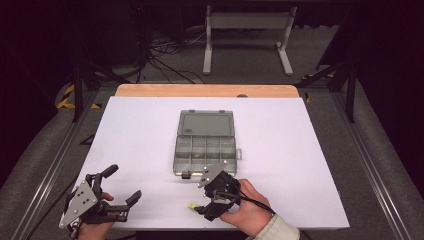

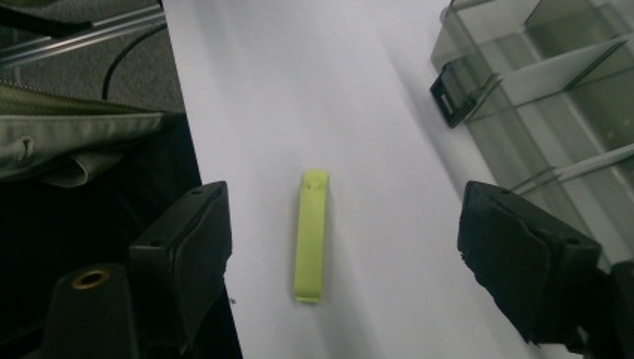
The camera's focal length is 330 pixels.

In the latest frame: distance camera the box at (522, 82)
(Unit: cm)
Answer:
15.7 cm.
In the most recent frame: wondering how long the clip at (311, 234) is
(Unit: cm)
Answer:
6.7 cm.
